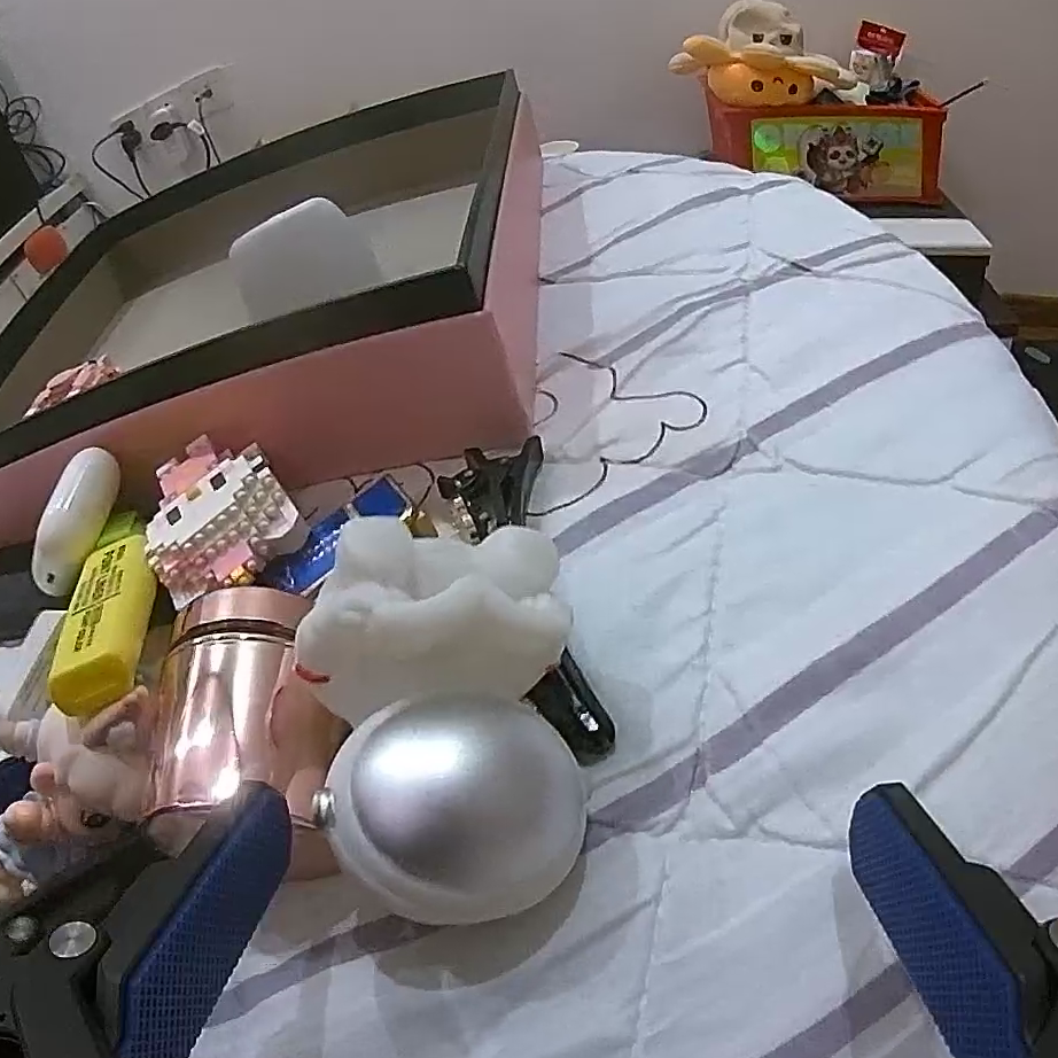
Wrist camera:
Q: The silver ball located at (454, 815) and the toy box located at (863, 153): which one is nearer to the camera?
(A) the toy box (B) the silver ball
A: (B)
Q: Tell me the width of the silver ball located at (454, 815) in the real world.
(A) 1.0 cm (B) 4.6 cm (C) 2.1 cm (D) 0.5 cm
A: (B)
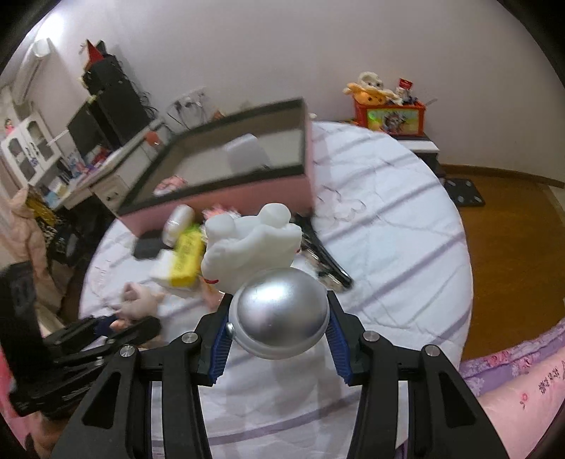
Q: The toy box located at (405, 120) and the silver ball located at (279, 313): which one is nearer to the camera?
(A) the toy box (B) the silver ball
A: (B)
